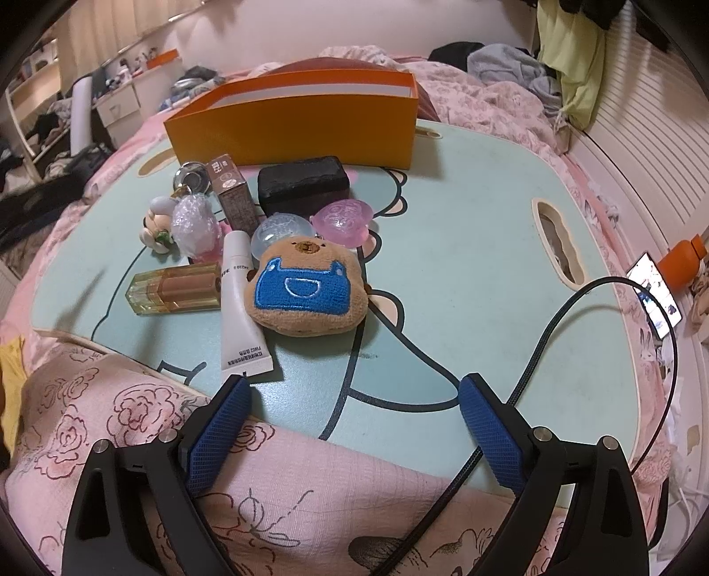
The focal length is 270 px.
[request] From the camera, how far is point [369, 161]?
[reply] 21.0 cm
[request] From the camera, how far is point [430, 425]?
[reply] 10.6 cm
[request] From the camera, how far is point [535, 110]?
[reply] 57.7 cm
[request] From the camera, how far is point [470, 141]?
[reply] 25.5 cm
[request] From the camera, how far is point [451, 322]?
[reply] 13.3 cm
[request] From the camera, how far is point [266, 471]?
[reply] 8.0 cm
